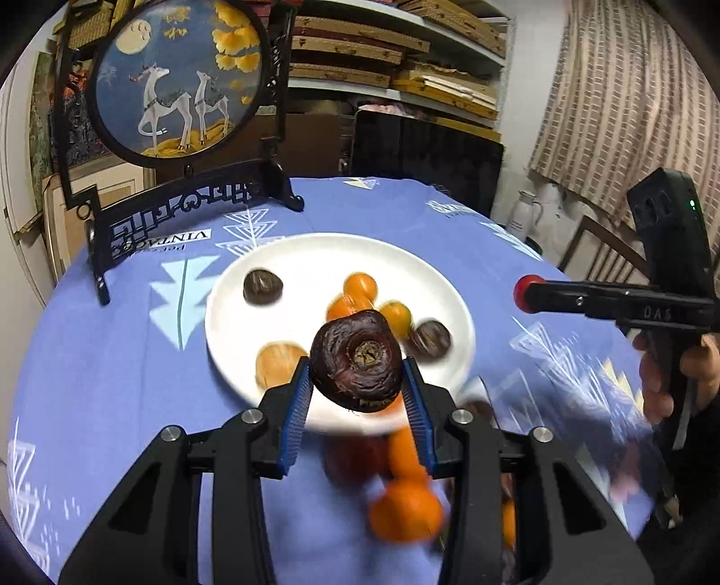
depth from camera for pixel 385,517
Use a full sentence. -> Pixel 385,517 sits 12.2 centimetres from the camera.
Determine the distance from pixel 138,338 to pixel 265,79. Use a full sentence. -> A straight line from pixel 138,338 to pixel 265,79 would be 44.4 centimetres long.
How much is the distance from pixel 393,154 to pixel 367,297? Use a full sentence. -> The estimated distance from pixel 367,297 to pixel 393,154 is 116.5 centimetres.
Let me know the depth of pixel 493,114. Use a full sentence. -> Seen from the camera, pixel 493,114 lies at a depth of 127.5 centimetres.
Please report the distance between the lens and pixel 265,79. Use a full sentence. -> The distance from the camera to pixel 265,79 comes out to 35.1 centimetres.
Need depth of pixel 138,338 from the camera. Use a full sentence. -> Pixel 138,338 lies at roughly 22.1 centimetres from the camera.
What depth would a depth sensor at the camera report for pixel 238,395? Use a full sentence. -> From the lens, pixel 238,395 is about 20.3 centimetres away.
How far into the scene is pixel 393,154, counting from the camera? Use a full sentence. -> The z-distance from the camera to pixel 393,154 is 120.0 centimetres.
